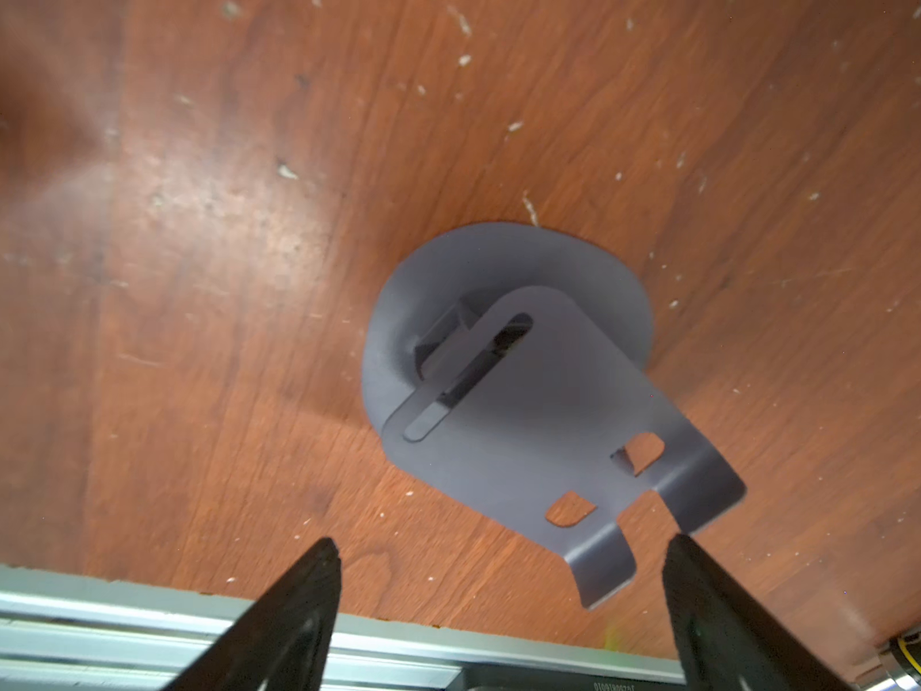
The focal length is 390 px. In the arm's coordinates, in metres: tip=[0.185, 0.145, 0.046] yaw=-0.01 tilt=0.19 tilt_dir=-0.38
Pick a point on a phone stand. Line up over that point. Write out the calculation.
Phone stand: at (541, 406)
Spot straight below the gripper: (497, 503)
Error right in the picture: about 0.012 m
Error up in the picture: about 0.030 m
Picture right, in the arm's axes = (cos(yaw), sin(yaw)) = (cos(-0.01), sin(-0.01)) = (1.000, -0.010)
Picture up, in the arm's axes = (-sin(yaw), cos(yaw)) = (0.010, 1.000)
Move = error right * picture right + error up * picture up = 0.012 * (1.000, -0.010) + 0.030 * (0.010, 1.000) = (0.012, 0.030) m
Target = tip + move = (0.185, 0.145) + (0.012, 0.030) = (0.197, 0.175) m
Length of the move = sqrt(0.012^2 + 0.030^2) = 0.032 m
Lined up to begin with (within 0.02 m)? 0.032 >= 0.02, so no
